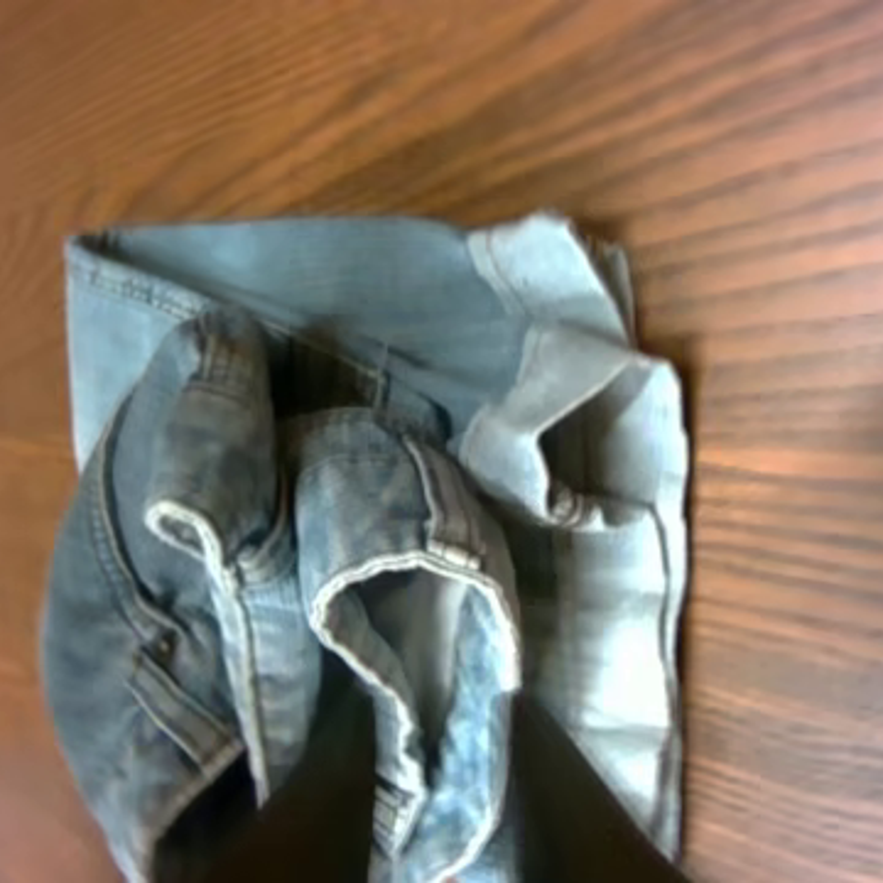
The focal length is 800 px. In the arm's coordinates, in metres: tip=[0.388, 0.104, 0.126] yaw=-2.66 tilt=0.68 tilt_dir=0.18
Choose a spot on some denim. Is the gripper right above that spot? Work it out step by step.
Denim: pixel (378, 432)
Going straight down, the gripper lands at: (770, 477)
Error right in the image ≈ -0.078 m
Error up in the image ≈ 0.011 m
Image right, in the arm's axes = (cos(yaw), sin(yaw)) = (cos(-2.66), sin(-2.66)) = (-0.886, -0.463)
Image up, in the arm's axes = (-sin(yaw), cos(yaw)) = (0.463, -0.886)
Move = error right × image right + error up × image up = -0.078 × (-0.886, -0.463) + 0.011 × (0.463, -0.886) = (0.074, 0.026) m
New position = tip + move = (0.388, 0.104) + (0.074, 0.026) = (0.462, 0.130) m
Length of the move = √(0.074² + 0.026²) = 0.078 m
Lined up (within 0.02 m)? 0.078 ≥ 0.02, so no
